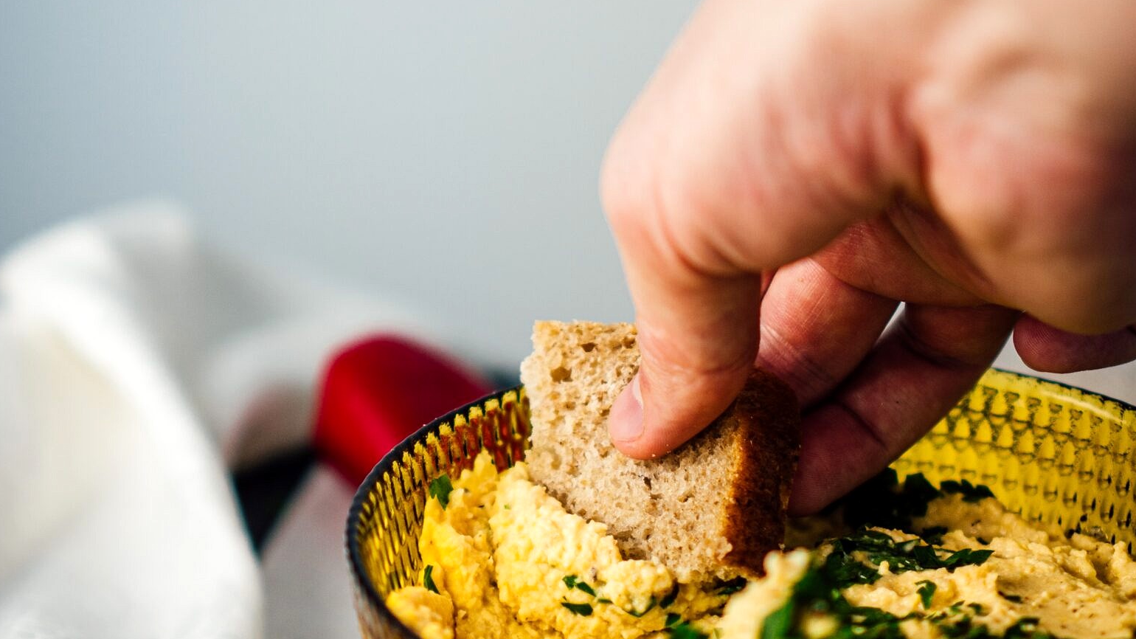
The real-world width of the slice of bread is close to 55mm.
